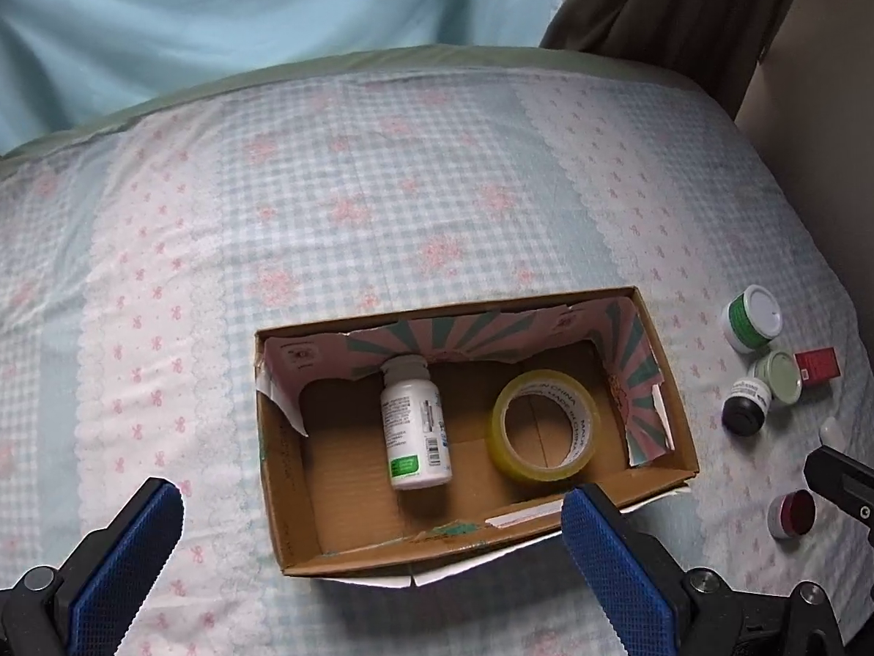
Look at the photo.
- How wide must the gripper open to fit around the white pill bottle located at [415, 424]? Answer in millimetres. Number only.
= 48
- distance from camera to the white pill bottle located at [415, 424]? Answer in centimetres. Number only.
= 34.3
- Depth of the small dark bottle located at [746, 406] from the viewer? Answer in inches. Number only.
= 13.6
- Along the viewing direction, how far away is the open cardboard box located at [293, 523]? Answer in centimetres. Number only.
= 29.6
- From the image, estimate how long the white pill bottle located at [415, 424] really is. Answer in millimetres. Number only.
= 109
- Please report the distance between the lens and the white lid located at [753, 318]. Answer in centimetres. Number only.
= 37.1
